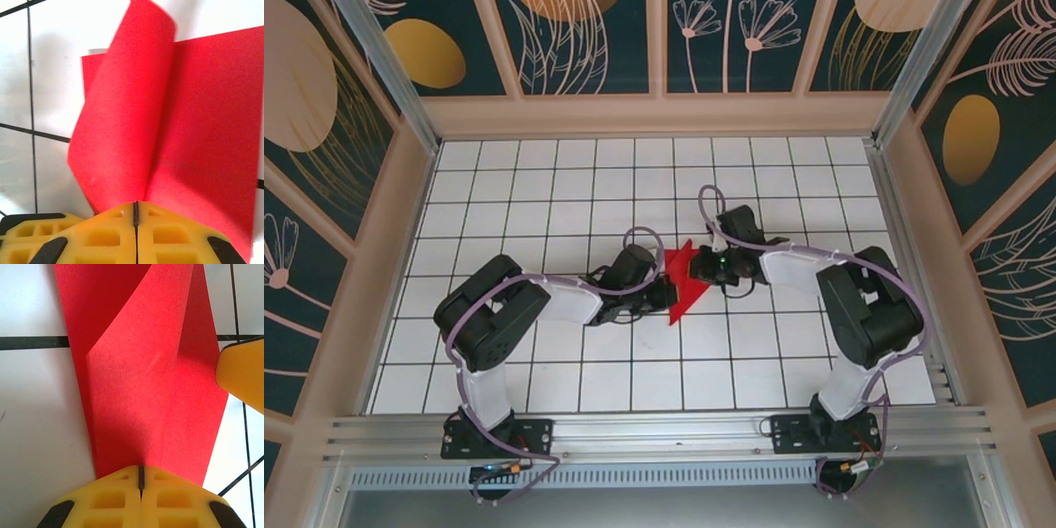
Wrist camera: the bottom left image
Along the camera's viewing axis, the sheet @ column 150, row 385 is 8.3 centimeters out.
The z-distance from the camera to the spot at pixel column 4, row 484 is 6.6 centimeters.
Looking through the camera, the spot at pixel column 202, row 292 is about 12.0 centimeters away.
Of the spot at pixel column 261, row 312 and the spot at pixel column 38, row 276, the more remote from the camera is the spot at pixel column 261, row 312.
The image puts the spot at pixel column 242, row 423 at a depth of 15.7 centimeters.
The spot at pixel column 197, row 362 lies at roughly 11.4 centimeters from the camera.
